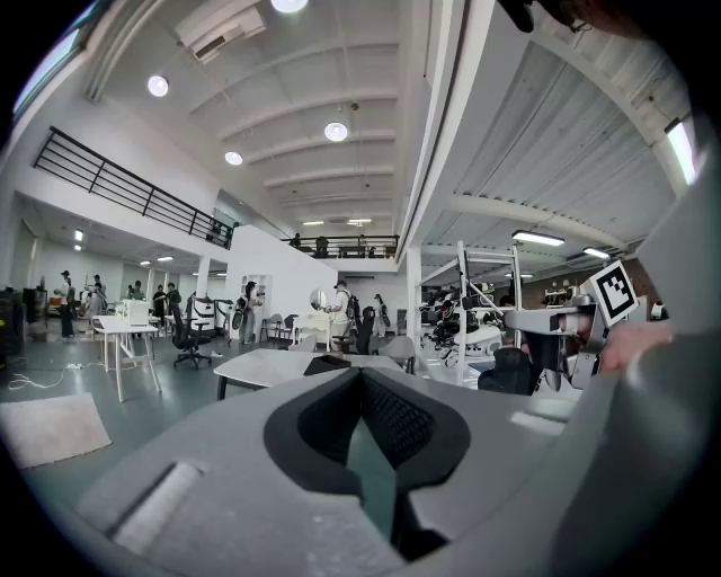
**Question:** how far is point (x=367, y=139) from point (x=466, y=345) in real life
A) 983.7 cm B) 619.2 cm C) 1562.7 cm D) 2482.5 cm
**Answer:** B)

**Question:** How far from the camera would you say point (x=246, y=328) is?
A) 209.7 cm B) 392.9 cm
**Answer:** B)

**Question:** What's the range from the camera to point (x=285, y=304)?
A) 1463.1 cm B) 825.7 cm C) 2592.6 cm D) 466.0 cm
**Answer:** D)

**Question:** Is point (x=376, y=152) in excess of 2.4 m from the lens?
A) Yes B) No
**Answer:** A)

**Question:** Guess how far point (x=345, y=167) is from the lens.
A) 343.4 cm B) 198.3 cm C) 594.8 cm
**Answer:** C)

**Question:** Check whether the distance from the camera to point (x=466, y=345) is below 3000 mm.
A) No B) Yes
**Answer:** B)

